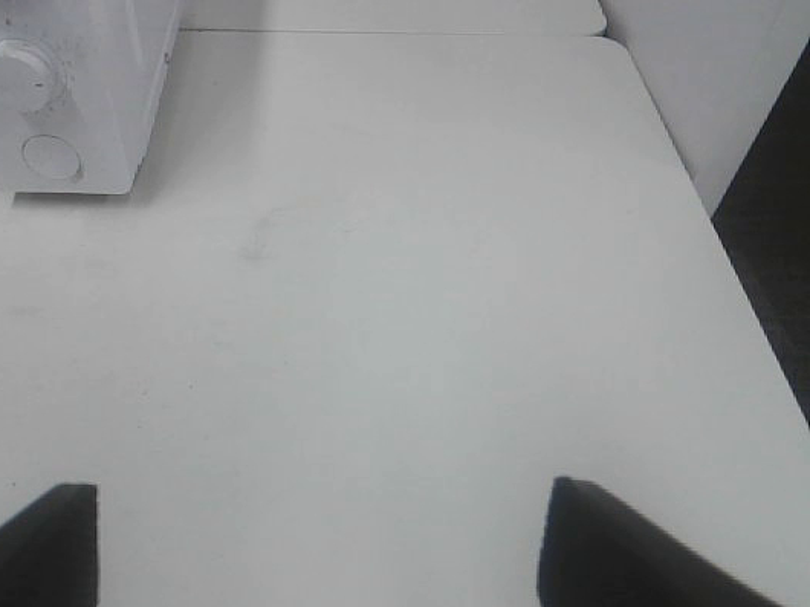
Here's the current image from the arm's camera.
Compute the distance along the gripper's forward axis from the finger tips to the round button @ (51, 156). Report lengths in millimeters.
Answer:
400 mm from the fingertips.
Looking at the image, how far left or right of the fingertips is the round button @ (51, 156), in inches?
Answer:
Should be 6.4 in left.
